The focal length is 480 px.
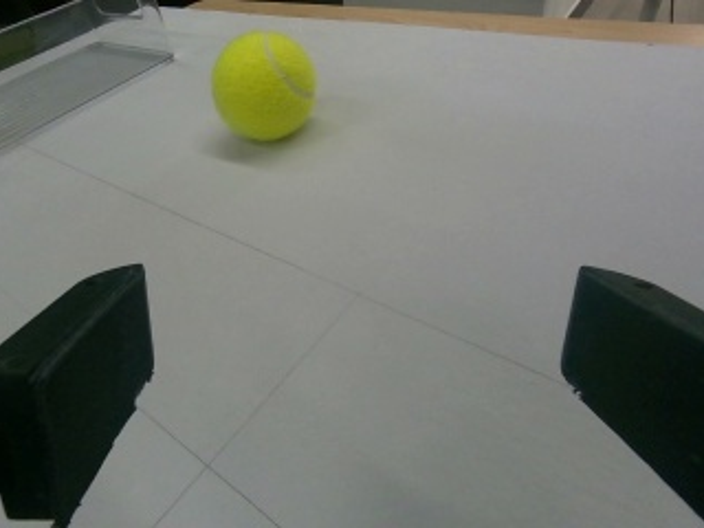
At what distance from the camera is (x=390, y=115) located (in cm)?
32.8

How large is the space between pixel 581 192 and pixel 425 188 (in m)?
0.08

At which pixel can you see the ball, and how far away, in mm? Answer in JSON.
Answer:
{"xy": [265, 86], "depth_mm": 279}

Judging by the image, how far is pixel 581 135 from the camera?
0.938 feet

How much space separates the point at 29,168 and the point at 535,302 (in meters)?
0.35

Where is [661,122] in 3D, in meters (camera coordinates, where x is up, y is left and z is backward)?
(0.081, -0.175, -0.286)

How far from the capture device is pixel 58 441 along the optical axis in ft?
0.20

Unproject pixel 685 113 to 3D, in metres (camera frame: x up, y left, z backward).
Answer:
(0.087, -0.190, -0.290)

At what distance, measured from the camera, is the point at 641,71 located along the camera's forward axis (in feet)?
1.09

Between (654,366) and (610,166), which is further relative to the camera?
(610,166)

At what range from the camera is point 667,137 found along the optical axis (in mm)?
274

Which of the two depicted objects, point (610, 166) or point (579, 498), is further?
point (610, 166)

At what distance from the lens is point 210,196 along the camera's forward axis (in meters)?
0.28

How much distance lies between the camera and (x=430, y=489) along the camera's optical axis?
15.3 centimetres

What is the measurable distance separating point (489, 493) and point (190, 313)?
143 millimetres

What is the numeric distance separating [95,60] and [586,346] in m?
0.55

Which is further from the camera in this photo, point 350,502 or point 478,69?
point 478,69

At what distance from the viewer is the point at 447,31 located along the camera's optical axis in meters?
0.43
